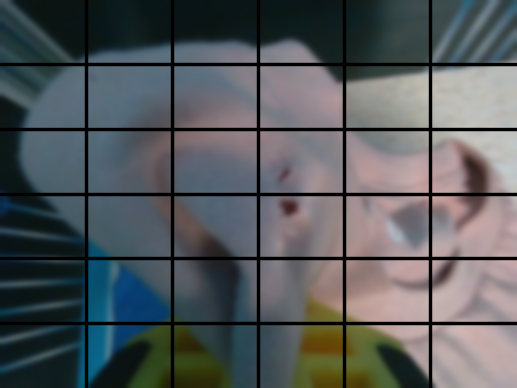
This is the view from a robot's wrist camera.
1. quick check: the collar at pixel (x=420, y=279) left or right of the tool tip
right
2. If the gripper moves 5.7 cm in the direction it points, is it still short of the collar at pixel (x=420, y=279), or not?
yes
